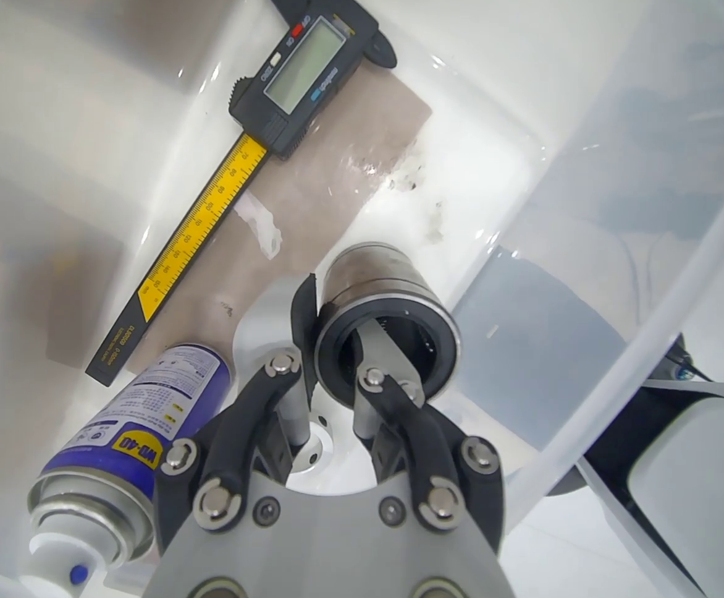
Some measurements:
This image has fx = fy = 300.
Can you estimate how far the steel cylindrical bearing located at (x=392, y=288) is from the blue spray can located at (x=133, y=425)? 108 mm
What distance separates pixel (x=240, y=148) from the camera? 135 mm
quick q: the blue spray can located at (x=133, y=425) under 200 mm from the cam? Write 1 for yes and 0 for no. 1
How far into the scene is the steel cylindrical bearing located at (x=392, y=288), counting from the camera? 112 mm
